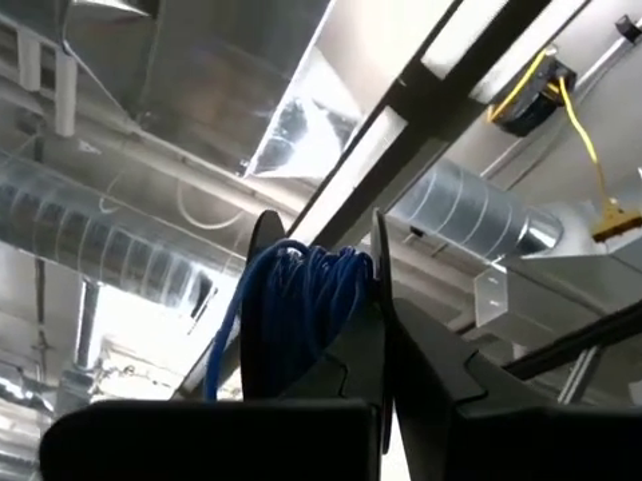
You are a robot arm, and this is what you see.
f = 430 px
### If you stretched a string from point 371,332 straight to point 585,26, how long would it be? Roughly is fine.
181 cm.

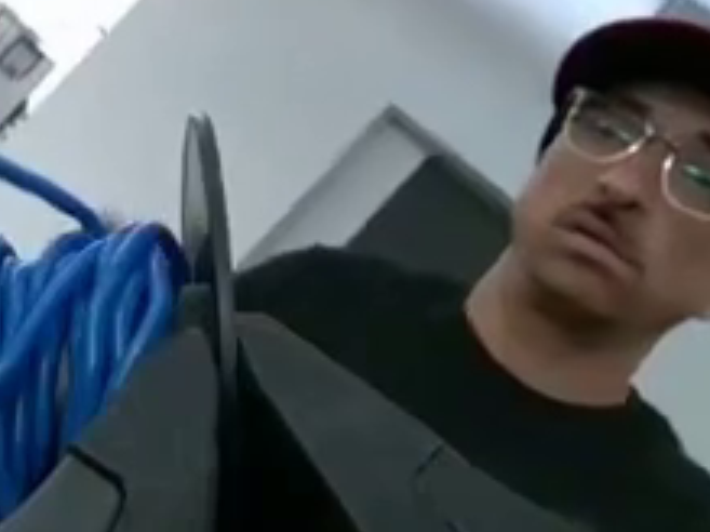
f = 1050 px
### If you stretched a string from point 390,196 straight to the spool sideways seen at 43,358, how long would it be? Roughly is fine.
335 cm.

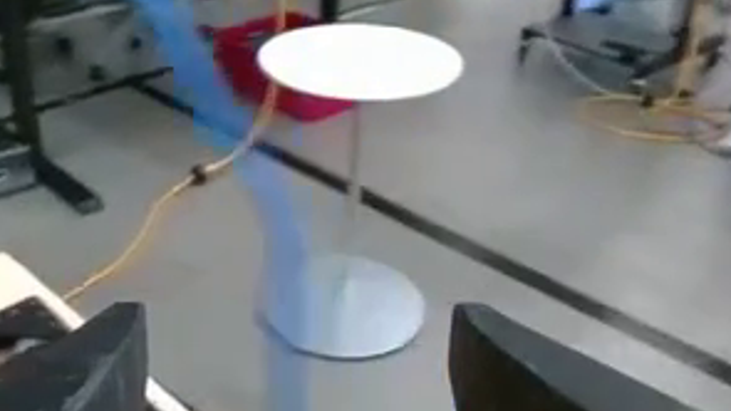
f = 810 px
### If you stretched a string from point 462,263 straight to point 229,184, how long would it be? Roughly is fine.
74 cm.

